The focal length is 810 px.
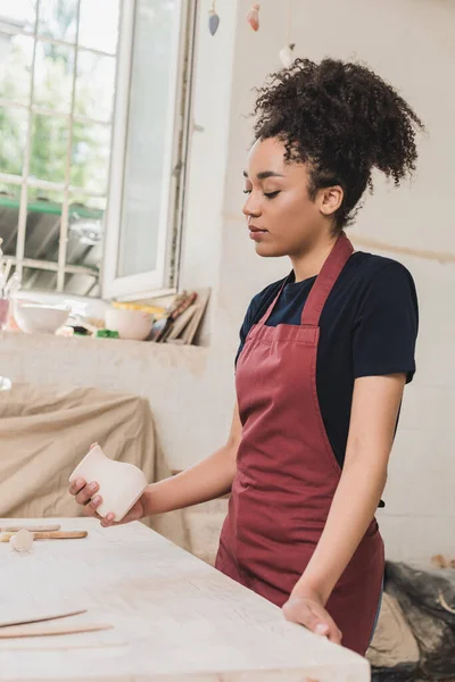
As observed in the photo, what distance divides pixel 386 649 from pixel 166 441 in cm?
102

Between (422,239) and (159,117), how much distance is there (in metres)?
1.19

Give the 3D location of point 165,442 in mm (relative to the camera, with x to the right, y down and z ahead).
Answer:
(-223, 367, 2912)

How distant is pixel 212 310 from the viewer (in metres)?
3.00

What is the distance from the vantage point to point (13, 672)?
75 centimetres

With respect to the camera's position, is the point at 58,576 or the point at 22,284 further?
the point at 22,284

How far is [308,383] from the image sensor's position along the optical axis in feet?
4.12

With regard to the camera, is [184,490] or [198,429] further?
[198,429]

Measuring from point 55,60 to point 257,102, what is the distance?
2.36 m

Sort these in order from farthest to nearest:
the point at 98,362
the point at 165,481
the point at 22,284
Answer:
1. the point at 22,284
2. the point at 98,362
3. the point at 165,481

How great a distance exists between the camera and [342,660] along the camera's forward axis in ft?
2.72

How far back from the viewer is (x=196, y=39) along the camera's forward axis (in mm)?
3049

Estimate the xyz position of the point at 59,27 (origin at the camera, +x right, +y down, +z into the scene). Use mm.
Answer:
(-734, -1370, 3537)

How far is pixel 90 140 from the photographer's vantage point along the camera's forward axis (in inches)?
141

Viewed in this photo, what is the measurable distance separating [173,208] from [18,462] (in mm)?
1113

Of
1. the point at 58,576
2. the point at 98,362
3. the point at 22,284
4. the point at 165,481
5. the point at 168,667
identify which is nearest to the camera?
the point at 168,667

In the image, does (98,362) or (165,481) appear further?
(98,362)

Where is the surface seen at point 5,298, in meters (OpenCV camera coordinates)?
(-0.79, -0.15, 2.89)

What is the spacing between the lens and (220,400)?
300 centimetres

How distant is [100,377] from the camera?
9.31 ft

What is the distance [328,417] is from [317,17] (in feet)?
7.90

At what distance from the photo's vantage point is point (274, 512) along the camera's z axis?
1.29 m

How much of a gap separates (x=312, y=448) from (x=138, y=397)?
5.23 ft
